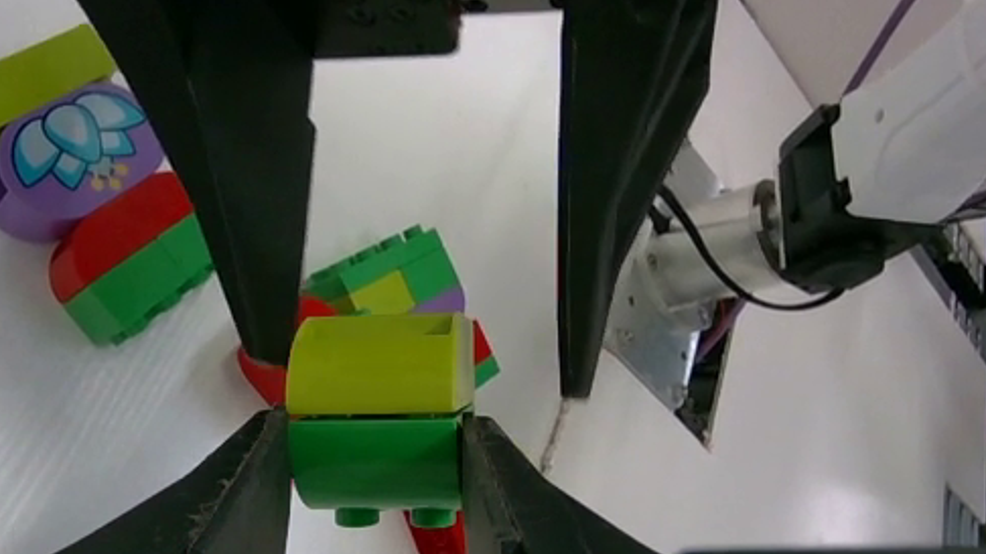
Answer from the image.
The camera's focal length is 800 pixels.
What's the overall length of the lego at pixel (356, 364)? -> 3.5 cm
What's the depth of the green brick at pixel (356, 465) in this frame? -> 14.7 cm
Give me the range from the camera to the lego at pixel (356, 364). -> 14.8 cm
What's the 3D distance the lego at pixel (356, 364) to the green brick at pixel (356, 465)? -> 1.9 cm
